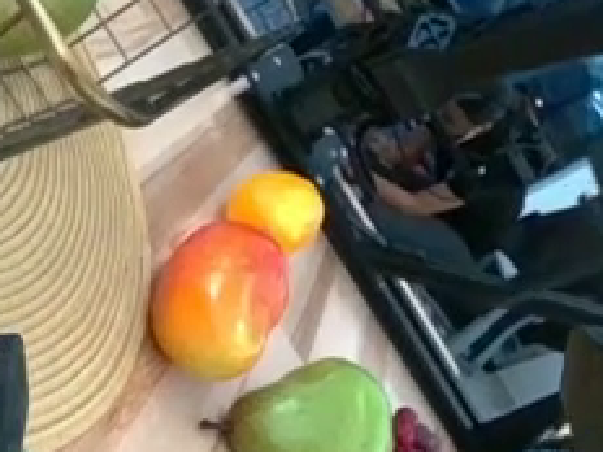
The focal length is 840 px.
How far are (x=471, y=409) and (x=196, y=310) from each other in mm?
526

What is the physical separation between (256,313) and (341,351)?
26.0 cm

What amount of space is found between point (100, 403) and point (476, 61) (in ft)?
1.462

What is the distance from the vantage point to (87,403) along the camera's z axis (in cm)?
33.6

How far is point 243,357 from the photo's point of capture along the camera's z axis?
0.399 m

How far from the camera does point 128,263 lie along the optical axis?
0.415 m

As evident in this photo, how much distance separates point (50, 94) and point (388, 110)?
0.364 meters

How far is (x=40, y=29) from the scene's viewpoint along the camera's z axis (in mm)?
171

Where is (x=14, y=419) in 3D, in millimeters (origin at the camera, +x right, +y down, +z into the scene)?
(-35, 23, 98)

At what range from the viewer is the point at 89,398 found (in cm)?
33.9

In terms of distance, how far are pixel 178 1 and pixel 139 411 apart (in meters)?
0.418

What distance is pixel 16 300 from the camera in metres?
0.322

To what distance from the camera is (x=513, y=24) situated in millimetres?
652

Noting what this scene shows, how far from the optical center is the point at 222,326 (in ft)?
1.284

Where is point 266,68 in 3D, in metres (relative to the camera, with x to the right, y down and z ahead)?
(-0.033, -0.138, 0.738)

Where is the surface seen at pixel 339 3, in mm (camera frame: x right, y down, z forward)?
(77, -489, 1868)

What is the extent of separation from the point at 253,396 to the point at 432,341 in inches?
16.75

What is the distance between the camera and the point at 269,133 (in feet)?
2.466
